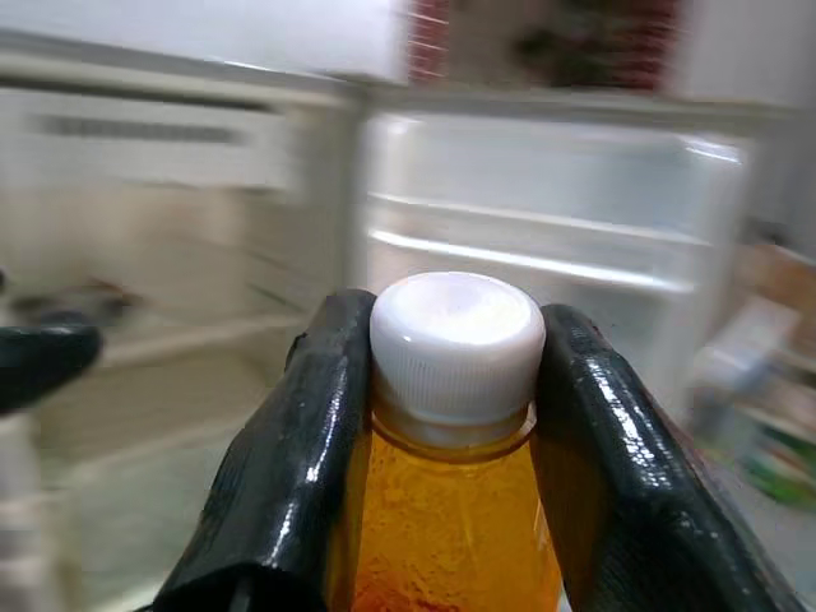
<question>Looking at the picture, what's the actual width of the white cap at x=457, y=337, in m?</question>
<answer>0.03 m.</answer>
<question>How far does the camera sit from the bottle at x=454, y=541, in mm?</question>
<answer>89 mm.</answer>
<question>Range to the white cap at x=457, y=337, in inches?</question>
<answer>3 in.</answer>
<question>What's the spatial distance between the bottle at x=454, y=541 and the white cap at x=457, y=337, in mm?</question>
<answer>38 mm.</answer>
